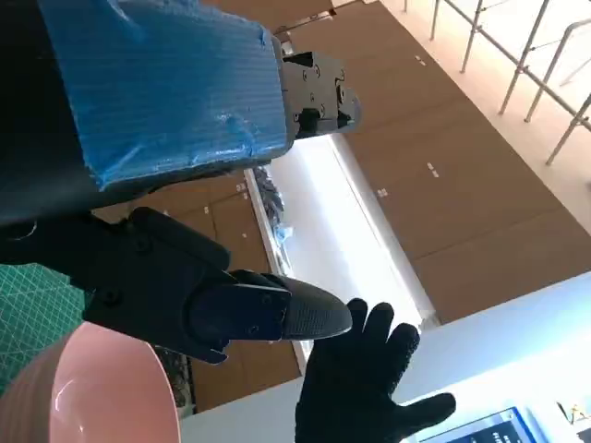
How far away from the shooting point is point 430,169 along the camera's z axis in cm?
224.9

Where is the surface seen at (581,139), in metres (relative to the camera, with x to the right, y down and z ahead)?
(1.952, -0.572, 2.439)

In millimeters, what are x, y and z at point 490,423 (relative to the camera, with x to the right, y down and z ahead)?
(604, 613, 1102)

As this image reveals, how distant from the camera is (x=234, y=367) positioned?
72.41 inches

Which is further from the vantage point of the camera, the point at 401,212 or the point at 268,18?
the point at 268,18

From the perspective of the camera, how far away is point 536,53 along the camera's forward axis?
8.829 feet

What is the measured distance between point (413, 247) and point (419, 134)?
0.81 metres

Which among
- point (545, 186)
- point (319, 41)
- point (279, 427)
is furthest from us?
point (319, 41)

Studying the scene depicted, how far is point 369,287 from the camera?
208.1cm

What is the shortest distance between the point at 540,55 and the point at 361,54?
4.343ft

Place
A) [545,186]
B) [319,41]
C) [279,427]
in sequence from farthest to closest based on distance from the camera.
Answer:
[319,41], [545,186], [279,427]

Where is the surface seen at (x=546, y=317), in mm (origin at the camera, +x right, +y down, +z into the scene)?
(681, 252, 970)

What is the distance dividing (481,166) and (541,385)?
146.6 cm

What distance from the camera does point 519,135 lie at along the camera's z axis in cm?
256.6

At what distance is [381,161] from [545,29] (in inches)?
65.70

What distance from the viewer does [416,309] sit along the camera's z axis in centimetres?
196.0

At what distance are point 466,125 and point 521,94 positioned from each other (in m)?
0.77

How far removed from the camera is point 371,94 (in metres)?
2.62

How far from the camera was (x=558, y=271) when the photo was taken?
72.31 inches

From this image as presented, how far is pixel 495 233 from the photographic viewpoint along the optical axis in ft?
6.53

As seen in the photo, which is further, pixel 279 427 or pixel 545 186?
pixel 545 186

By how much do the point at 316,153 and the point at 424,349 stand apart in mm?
1829

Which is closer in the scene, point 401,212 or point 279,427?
point 279,427
